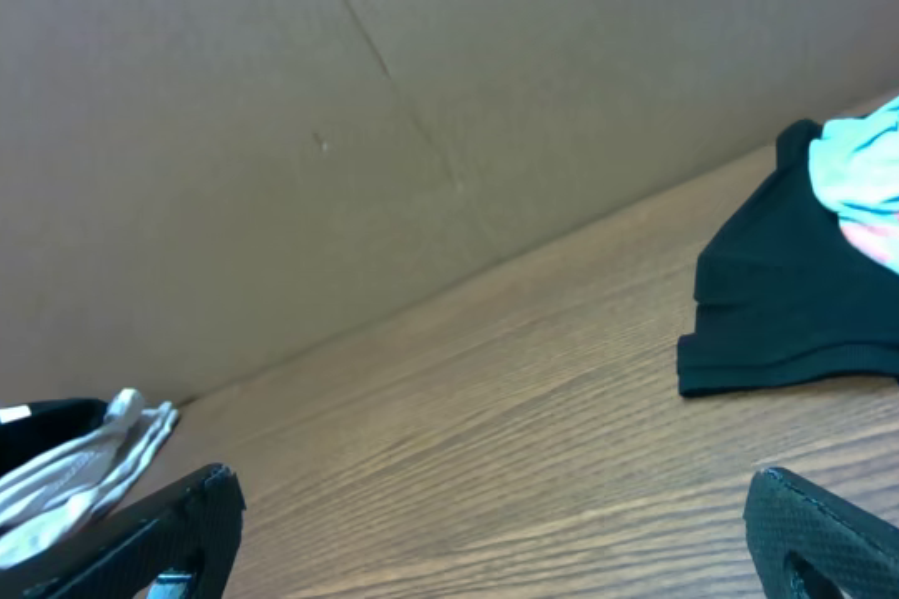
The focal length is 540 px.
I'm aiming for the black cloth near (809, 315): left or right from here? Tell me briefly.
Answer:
Right.
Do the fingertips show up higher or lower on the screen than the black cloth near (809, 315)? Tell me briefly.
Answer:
The fingertips are lower in the picture.
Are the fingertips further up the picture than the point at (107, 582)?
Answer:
Yes.
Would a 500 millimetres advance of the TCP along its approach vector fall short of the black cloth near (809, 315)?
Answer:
no
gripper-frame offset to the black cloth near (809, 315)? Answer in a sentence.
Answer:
Go 189 millimetres to the right, 72 millimetres down and 218 millimetres forward.
